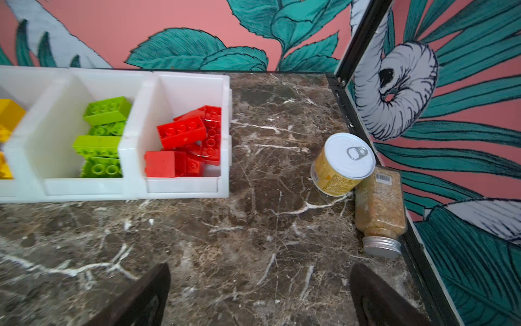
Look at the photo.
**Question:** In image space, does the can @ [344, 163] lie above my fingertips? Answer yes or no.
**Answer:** yes

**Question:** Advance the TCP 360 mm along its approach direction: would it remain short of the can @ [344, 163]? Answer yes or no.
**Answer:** no

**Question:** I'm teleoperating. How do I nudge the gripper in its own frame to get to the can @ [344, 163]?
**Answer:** 12.3 cm right / 2.6 cm down / 17.7 cm forward

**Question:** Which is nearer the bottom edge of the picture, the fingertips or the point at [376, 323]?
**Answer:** the point at [376, 323]

